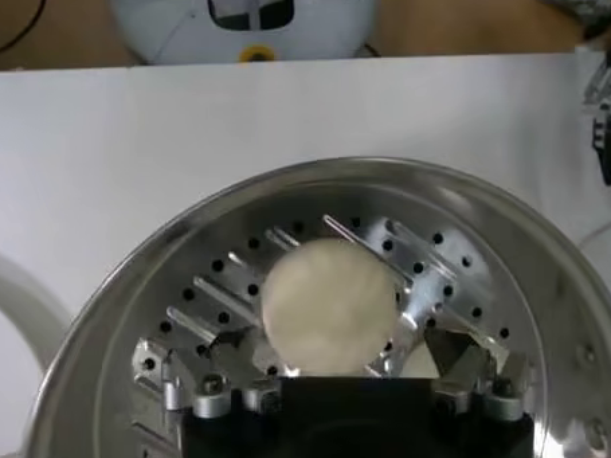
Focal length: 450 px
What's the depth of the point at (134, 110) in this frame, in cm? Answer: 39.0 centimetres
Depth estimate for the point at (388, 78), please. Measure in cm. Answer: 41.9 centimetres
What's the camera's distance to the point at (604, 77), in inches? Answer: 14.8 inches
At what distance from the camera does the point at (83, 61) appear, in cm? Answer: 111.5 centimetres
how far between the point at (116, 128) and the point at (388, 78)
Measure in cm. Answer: 24.9 centimetres
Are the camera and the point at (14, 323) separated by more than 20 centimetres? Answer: Yep
